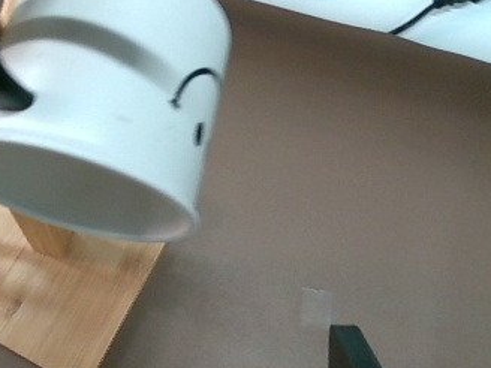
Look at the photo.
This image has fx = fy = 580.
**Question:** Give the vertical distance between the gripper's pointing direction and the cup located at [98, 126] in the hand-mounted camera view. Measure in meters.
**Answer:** 0.060 meters up

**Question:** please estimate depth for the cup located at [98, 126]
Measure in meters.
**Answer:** 0.178 meters

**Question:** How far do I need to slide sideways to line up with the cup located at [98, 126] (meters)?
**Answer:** 0.020 meters to the left

